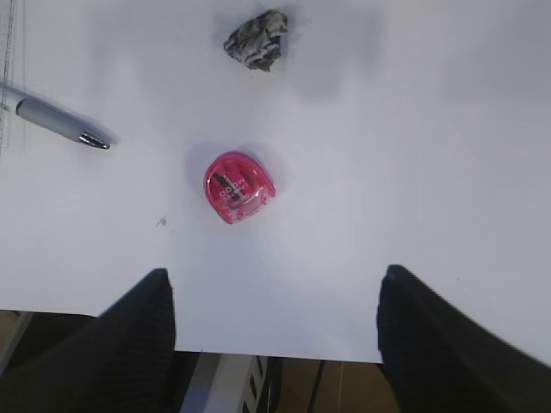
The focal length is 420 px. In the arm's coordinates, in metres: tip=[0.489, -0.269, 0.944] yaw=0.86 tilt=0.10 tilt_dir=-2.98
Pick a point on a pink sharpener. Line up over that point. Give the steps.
Pink sharpener: pixel (239, 188)
Where the gripper would land: (286, 146)
Error right in the picture ~ -0.028 m
Error up in the picture ~ -0.021 m
Picture right, in the arm's axes = (cos(yaw), sin(yaw)) = (cos(0.86), sin(0.86)) = (0.652, 0.758)
Picture up, in the arm's axes = (-sin(yaw), cos(yaw)) = (-0.758, 0.652)
Move = error right * picture right + error up * picture up = -0.028 * (0.652, 0.758) + (-0.021) * (-0.758, 0.652) = (-0.002, -0.035) m
New position = tip + move = (0.489, -0.269) + (-0.002, -0.035) = (0.487, -0.304) m
Length of the move = sqrt((-0.002)**2 + (-0.035)**2) = 0.035 m
Lined up to begin with (within 0.02 m)? 0.035 >= 0.02, so no
